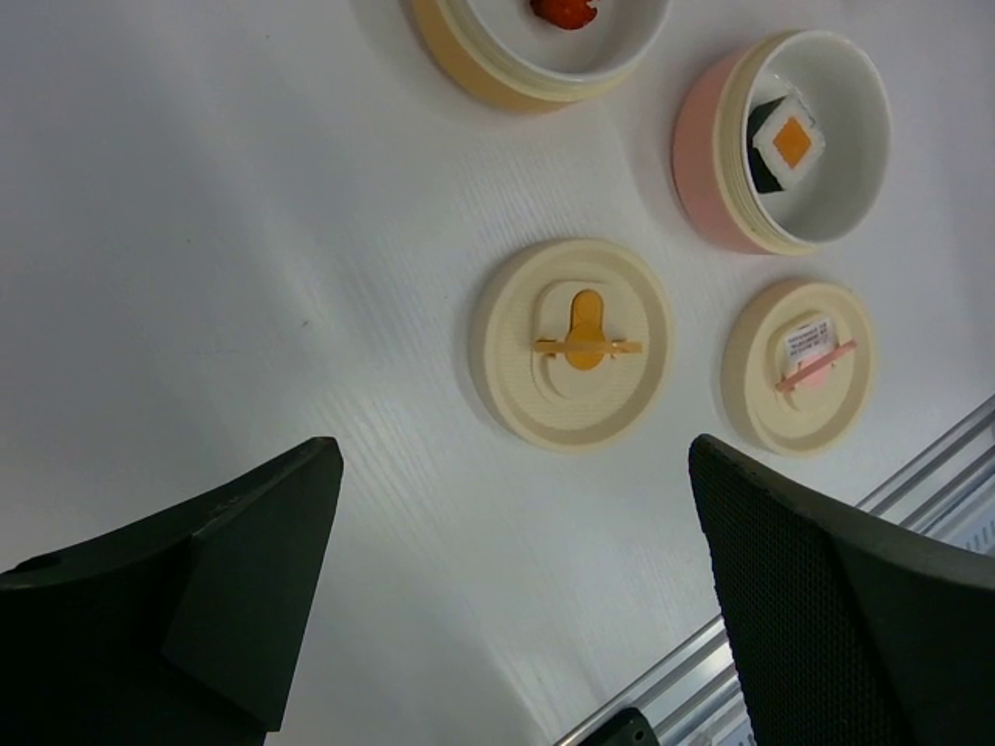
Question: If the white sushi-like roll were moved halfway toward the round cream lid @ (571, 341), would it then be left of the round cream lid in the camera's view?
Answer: No.

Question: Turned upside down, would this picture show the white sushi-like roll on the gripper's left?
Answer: Yes.

